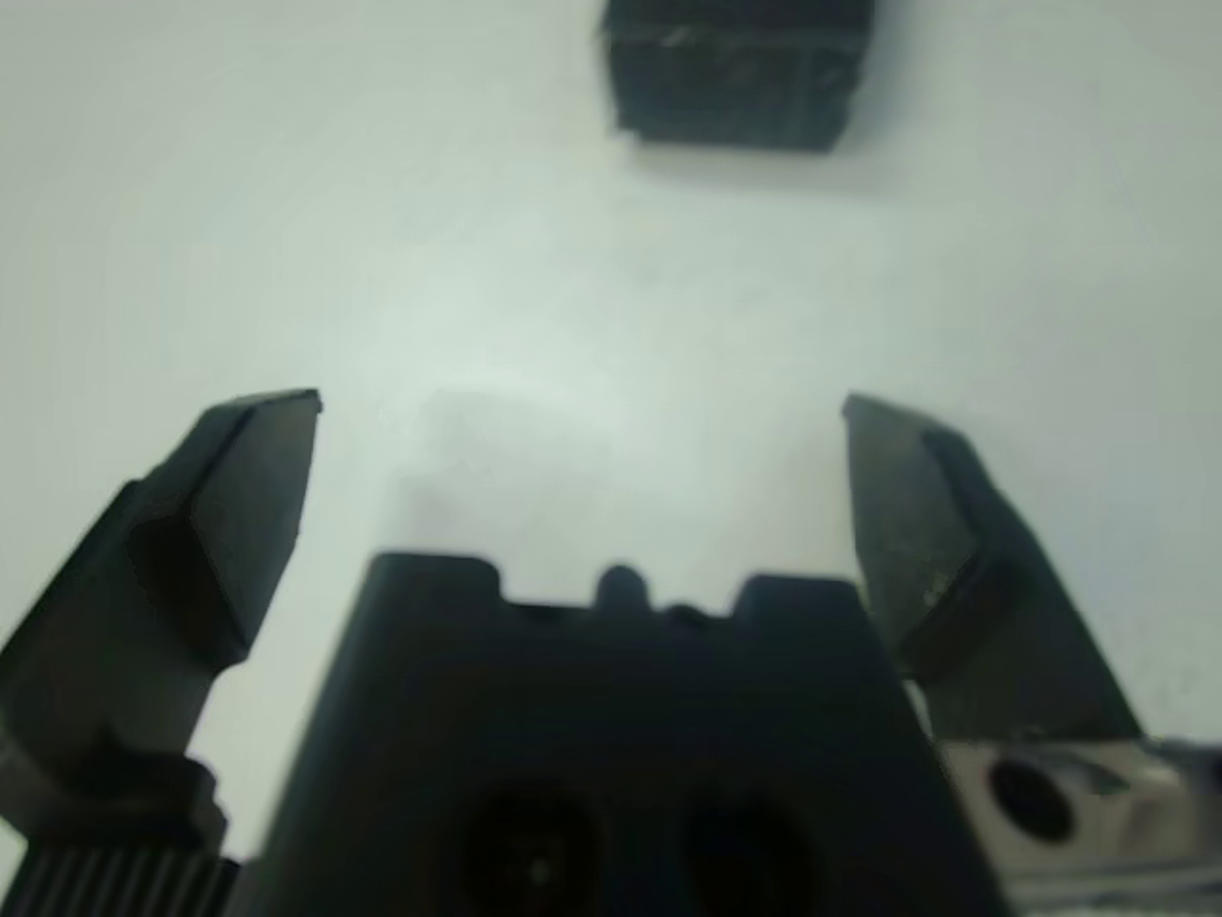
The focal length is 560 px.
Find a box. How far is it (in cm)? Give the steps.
Pixel: (736, 65)
Edges: (608, 76), (860, 76)
Span in pixels = 860 - 608 = 252 px
True span: about 5.5 cm
Distance = focal length * true span / span in pixels = 560 * 5.5 / 252 = 12.2 cm
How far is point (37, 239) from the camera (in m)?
0.189
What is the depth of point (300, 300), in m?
0.156
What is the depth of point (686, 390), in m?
0.126
